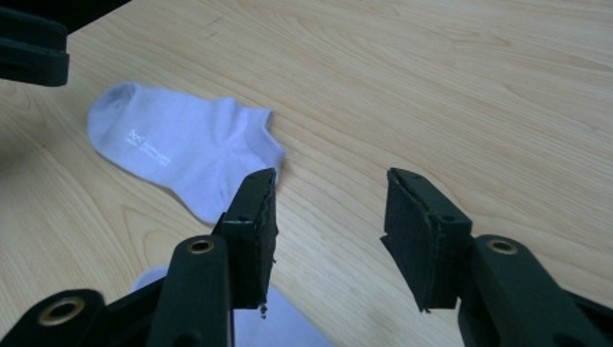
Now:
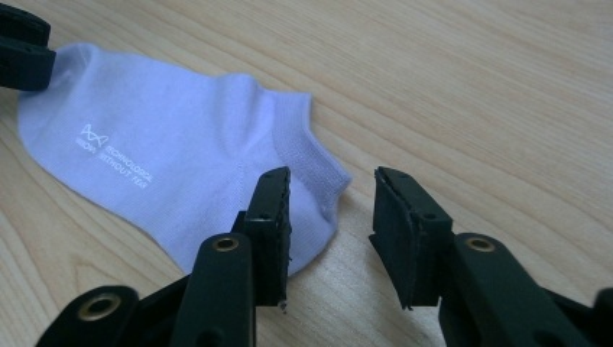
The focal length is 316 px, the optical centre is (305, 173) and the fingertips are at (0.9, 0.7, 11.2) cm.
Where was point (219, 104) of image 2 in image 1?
[213, 116]
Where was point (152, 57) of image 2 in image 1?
[172, 89]
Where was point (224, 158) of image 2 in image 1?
[215, 147]
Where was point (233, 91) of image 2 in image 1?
[222, 108]
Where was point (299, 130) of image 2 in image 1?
[260, 129]
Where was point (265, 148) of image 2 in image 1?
[240, 140]
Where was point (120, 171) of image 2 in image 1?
[152, 157]
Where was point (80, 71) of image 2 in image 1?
[127, 99]
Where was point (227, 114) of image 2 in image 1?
[218, 122]
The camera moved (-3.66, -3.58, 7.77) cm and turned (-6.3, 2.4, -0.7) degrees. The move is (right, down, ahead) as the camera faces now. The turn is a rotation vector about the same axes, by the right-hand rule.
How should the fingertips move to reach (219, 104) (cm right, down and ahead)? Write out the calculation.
Same point in image 1: (213, 116)
Lens distortion: small
With the camera's turn undone = (213, 116) rotated by (6.3, -2.4, 0.7) degrees = (197, 77)
Disparity in y = 77 - 104 = -27 px
Pixels from centre = 77 - 173 = -96 px
Depth = (focal length * move down - pixels from centre * move ahead) / disparity = (316 * (-3.58) - (-96) * 7.77) / (-27) = (-1131.28 - (-745.92)) / (-27) = -385.36 / (-27) = 14.3 cm
Right of the camera = (x - centre x) * depth / focal length = (219 - 305) * 14.3 / 316 = -3.9 cm
Down from the camera = (y - centre y) * depth / focal length = (104 - 173) * 14.3 / 316 = -3.1 cm
Offset = (right, down, depth) - fingertips = (-3.9, -3.1, 14.3) - (0.9, 0.7, 11.2) = (-4.8, -3.8, 3.1) cm
Between the fingers? no
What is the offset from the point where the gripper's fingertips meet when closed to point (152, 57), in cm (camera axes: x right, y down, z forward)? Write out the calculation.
Same point in image 1: (172, 89)
Lens distortion: small, but the parallax is too slight for a reliable depth
Depth: about 18.1 cm
Right of the camera = (x - centre x) * depth / focal length = (152 - 305) * 18.1 / 316 = -8.8 cm
Down from the camera = (y - centre y) * depth / focal length = (57 - 173) * 18.1 / 316 = -6.6 cm
Offset = (right, down, depth) - fingertips = (-8.8, -6.6, 18.1) - (0.9, 0.7, 11.2) = (-9.7, -7.3, 6.9) cm
Between the fingers? no
